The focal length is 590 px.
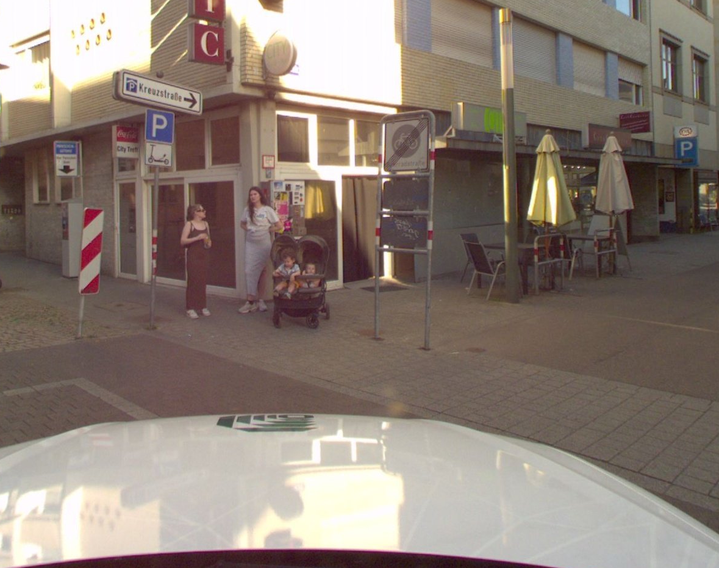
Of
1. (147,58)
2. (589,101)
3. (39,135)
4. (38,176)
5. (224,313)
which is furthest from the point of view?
(589,101)

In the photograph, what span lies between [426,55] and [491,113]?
1.69m

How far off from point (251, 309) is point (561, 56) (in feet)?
38.9

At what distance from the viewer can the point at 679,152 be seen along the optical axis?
924 inches

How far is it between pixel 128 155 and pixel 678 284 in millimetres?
10315

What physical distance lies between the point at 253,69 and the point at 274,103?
3.22ft

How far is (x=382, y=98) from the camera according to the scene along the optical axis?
408 inches

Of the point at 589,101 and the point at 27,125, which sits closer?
the point at 27,125

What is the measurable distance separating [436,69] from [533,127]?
4.34 metres

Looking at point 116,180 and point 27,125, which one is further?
point 27,125

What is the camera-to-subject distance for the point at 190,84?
30.2 feet

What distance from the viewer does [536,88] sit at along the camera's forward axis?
14788mm

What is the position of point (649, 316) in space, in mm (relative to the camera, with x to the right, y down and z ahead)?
(3695, 349, 8779)

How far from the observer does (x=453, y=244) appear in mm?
12518

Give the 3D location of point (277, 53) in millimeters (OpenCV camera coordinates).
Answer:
(-1182, -3207, 7939)

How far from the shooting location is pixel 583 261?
15.1 metres

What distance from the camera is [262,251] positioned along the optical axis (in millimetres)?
8370

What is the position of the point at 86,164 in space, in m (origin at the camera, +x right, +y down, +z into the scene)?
(-6.17, -2.59, 12.23)

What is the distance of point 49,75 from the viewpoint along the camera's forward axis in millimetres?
13823

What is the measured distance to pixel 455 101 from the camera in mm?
12150

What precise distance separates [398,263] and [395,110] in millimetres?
2856

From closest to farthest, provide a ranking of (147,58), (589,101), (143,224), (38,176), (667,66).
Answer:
(147,58)
(143,224)
(38,176)
(589,101)
(667,66)

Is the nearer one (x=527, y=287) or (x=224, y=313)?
(x=224, y=313)
